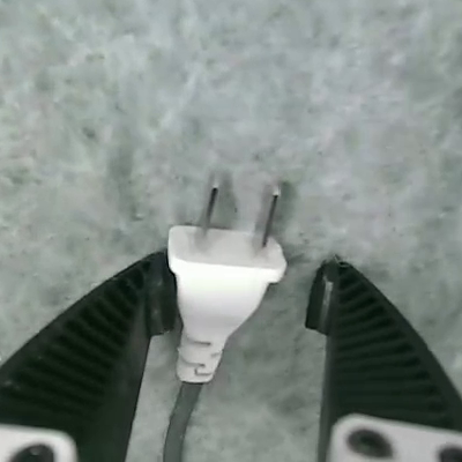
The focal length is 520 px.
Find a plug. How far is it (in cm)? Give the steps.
Pixel: (224, 268)
Edge pixels: (177, 285), (281, 277)
Size in pixels = √((281 − 177)² + (285 − 277)²) = 104 px
Real size ≈ 2.2 cm
Distance from the camera = focal length × real size / size in pixels = 520 × 2.2 / 104 = 11.0 cm
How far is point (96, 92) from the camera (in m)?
0.102
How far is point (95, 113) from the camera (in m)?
0.104
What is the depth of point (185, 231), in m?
0.114
